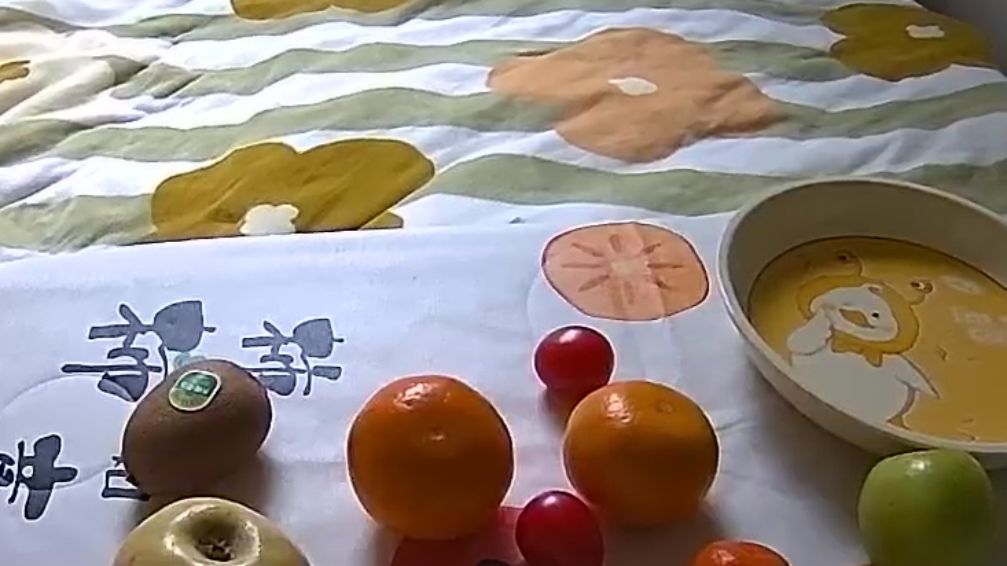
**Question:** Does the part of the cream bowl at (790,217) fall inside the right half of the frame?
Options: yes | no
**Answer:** yes

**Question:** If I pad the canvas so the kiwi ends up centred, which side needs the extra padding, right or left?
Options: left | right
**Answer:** left

